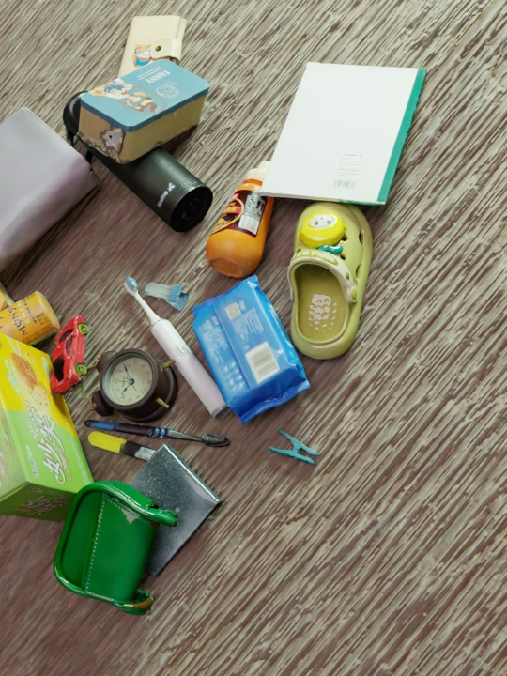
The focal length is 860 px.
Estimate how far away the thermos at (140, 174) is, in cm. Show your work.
Edge pixels: (67, 102), (203, 219)
Actual size across the line of sight ≈ 23.2 cm
Size in the image = sqrt((203 - 67)^2 + (219 - 102)^2) = 179 px
Distance from the camera = focal length * actual size / size in the image = 860 * 23.2 / 179 = 111.5 cm
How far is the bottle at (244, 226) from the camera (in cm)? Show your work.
Edge pixels: (269, 161), (221, 274)
Actual size across the line of sight ≈ 14.7 cm
Size in the image = sqrt((269 - 221)^2 + (274 - 161)^2) = 123 px
Distance from the camera = focal length * actual size / size in the image = 860 * 14.7 / 123 = 102.8 cm
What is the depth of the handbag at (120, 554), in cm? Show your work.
Edge pixels: (130, 486), (95, 599)
Actual size across the line of sight ≈ 13.1 cm
Size in the image = sqrt((130 - 95)^2 + (599 - 486)^2) = 118 px
Distance from the camera = focal length * actual size / size in the image = 860 * 13.1 / 118 = 95.5 cm
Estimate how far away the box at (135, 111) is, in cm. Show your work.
Edge pixels: (80, 139), (206, 81)
Actual size across the line of sight ≈ 17.3 cm
Size in the image = sqrt((206 - 80)^2 + (139 - 81)^2) = 139 px
Distance from the camera = focal length * actual size / size in the image = 860 * 17.3 / 139 = 107.0 cm
